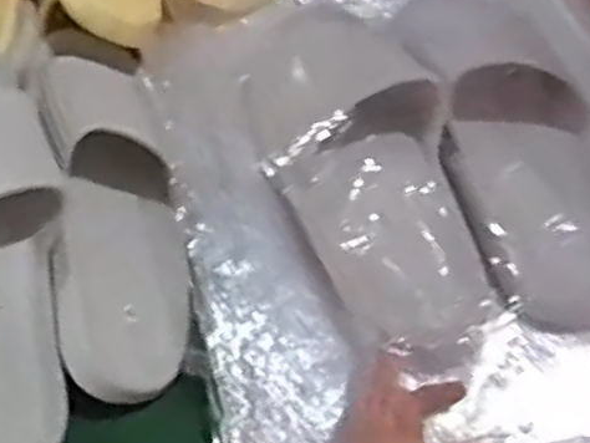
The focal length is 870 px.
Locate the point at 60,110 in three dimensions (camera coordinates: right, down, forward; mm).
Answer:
(-159, -76, 585)

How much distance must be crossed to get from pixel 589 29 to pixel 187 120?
0.955 feet

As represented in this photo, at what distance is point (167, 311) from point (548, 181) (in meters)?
0.255

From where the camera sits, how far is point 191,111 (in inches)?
23.49

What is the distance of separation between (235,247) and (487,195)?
0.163 metres

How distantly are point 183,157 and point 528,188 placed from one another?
22.4 centimetres

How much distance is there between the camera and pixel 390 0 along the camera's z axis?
0.692 m

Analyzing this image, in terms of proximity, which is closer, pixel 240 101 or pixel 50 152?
pixel 50 152

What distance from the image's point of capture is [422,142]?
575mm

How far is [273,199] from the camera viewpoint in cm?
58.2

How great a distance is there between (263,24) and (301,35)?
1.14 inches

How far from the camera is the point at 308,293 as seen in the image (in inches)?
22.00

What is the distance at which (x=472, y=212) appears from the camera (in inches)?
22.28

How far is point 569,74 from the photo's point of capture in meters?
0.617

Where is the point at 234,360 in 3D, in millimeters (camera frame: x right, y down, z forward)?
(-37, 84, 527)

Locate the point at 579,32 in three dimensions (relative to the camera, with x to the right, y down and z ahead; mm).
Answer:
(200, -133, 626)

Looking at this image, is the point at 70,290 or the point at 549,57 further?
the point at 549,57

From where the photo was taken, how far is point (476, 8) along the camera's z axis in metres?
0.650

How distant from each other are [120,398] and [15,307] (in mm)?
86

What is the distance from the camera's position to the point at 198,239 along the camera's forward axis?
0.550m
